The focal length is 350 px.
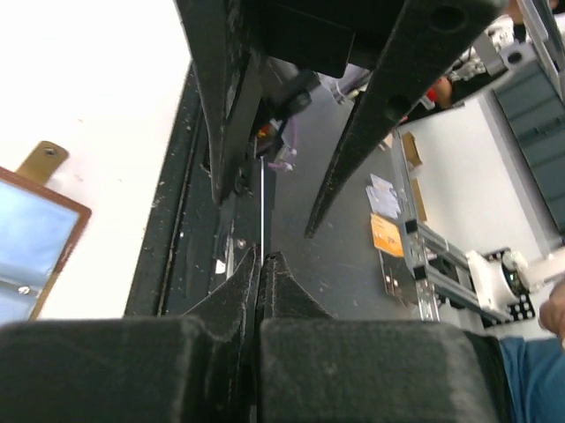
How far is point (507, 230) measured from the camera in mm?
2081

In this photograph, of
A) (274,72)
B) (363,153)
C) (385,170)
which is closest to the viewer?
(363,153)

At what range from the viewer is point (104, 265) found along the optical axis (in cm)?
29.4

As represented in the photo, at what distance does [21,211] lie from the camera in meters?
0.250

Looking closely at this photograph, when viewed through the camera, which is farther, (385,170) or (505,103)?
(505,103)

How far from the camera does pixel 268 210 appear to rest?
0.469 m

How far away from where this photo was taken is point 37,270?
0.248 meters

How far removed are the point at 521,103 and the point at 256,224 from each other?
251.4cm

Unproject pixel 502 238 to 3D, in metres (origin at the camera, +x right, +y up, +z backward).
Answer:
(1.325, -0.138, -2.081)

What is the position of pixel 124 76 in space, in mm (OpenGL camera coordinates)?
(-180, 157, -386)

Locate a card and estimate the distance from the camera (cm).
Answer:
(263, 202), 46.8 cm

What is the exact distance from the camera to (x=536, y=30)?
481 mm

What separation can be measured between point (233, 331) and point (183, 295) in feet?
0.955

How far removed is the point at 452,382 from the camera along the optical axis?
0.030 meters

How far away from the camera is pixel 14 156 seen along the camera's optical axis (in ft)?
0.908

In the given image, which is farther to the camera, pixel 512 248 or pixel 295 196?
pixel 512 248

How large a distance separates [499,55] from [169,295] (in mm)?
745

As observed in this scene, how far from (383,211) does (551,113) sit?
2.057m
